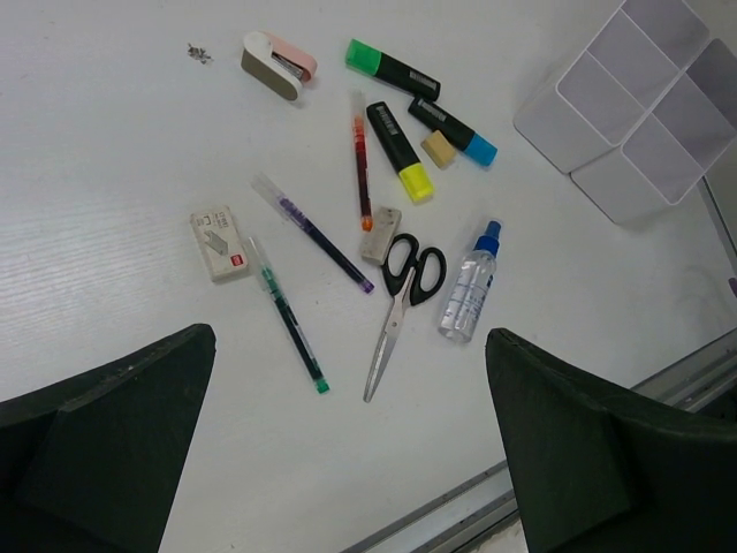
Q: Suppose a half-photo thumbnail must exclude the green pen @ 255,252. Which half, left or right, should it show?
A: Right
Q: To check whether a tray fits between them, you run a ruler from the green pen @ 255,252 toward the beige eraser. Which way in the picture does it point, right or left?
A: Right
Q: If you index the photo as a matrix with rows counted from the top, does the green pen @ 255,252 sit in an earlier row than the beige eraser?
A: No
